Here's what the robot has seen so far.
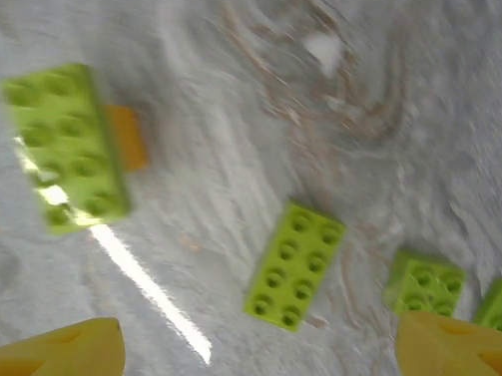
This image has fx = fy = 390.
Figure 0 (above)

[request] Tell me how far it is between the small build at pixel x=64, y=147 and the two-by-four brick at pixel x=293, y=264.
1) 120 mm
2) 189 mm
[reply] 1) 120 mm
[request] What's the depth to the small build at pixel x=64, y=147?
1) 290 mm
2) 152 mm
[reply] 2) 152 mm
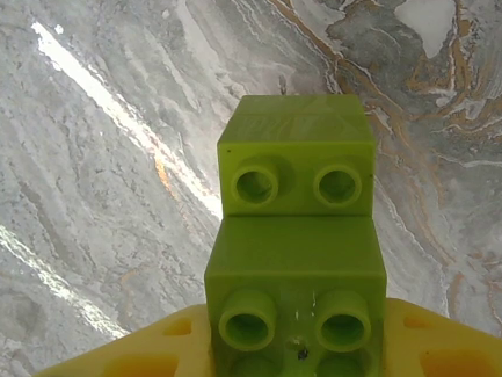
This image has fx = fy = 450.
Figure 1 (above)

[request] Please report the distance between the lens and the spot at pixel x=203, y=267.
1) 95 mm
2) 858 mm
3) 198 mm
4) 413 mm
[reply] 3) 198 mm
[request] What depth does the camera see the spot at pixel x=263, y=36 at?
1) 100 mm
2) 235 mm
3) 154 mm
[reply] 3) 154 mm
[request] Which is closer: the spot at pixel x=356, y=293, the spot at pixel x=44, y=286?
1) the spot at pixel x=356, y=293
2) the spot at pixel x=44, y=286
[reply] 1) the spot at pixel x=356, y=293
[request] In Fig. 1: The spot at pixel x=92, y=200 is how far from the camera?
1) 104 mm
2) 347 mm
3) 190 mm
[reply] 3) 190 mm
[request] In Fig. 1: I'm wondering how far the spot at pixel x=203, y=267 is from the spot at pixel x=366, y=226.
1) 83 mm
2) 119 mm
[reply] 2) 119 mm
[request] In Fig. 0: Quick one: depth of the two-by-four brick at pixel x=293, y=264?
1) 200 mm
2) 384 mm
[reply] 1) 200 mm
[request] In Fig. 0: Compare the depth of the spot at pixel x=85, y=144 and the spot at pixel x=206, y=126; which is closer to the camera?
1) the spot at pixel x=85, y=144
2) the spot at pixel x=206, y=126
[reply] 1) the spot at pixel x=85, y=144
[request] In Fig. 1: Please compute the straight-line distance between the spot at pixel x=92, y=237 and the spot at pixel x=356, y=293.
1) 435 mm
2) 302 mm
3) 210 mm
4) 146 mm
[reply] 4) 146 mm
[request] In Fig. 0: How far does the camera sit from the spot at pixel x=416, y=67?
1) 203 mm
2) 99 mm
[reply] 1) 203 mm
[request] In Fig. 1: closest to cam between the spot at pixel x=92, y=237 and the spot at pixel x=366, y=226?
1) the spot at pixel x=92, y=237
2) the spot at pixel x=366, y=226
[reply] 2) the spot at pixel x=366, y=226
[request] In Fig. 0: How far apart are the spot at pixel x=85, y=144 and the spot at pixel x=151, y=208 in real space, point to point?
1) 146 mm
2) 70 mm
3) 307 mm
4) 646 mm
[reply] 2) 70 mm
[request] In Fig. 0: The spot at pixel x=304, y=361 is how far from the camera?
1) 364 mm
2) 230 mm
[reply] 2) 230 mm
